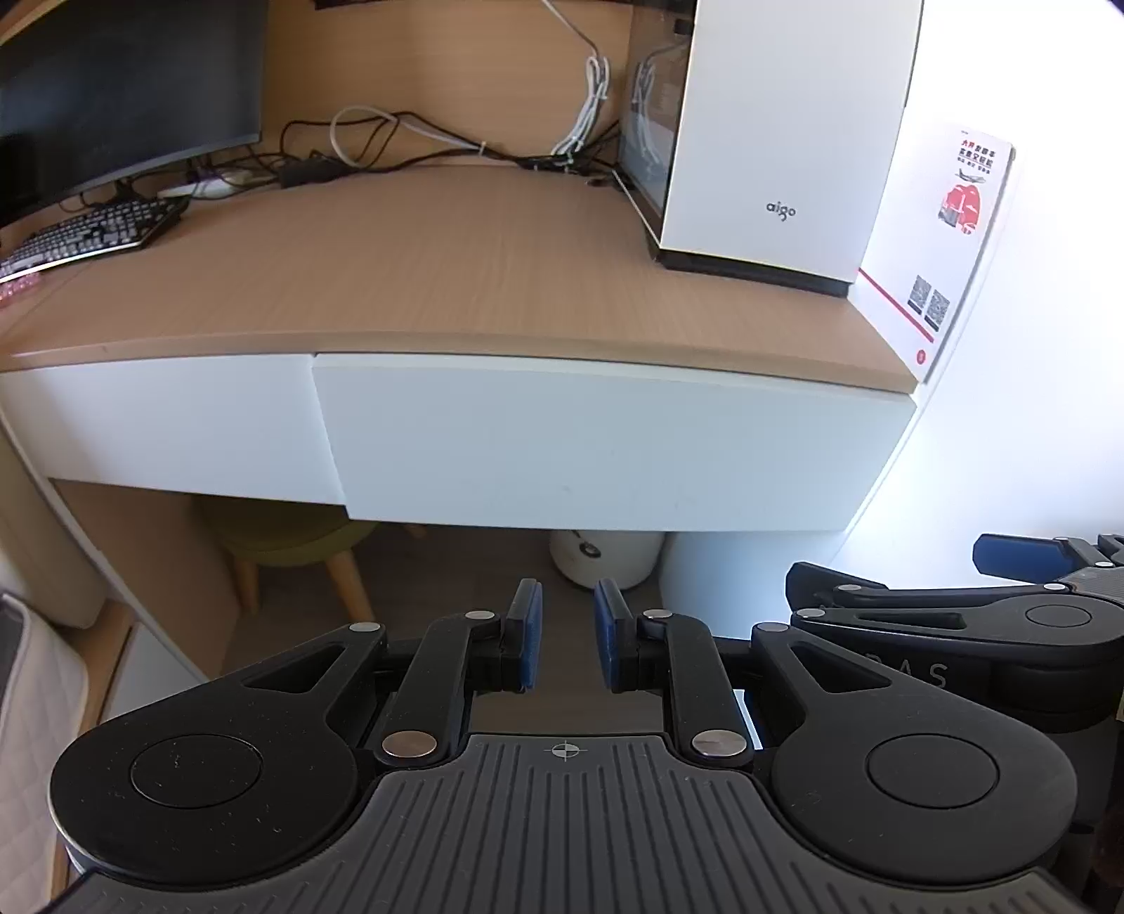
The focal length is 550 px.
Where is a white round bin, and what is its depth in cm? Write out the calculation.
Position in the image: (608, 556)
Edge pixels: (552, 559), (658, 561)
Apparent size = sqrt((658 - 552)^2 + (561 - 559)^2) = 106 px
Physical size ≈ 22.3 cm
Distance from the camera = focal length * physical size / apparent size = 550 * 22.3 / 106 = 115.7 cm
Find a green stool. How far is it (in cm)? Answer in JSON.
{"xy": [296, 542], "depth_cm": 77.9}
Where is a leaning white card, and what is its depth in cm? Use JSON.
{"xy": [935, 247], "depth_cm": 33.7}
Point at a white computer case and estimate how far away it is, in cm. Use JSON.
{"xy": [787, 127], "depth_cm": 35.9}
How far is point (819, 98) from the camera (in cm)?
33.8
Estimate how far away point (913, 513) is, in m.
0.395
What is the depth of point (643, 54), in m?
0.492
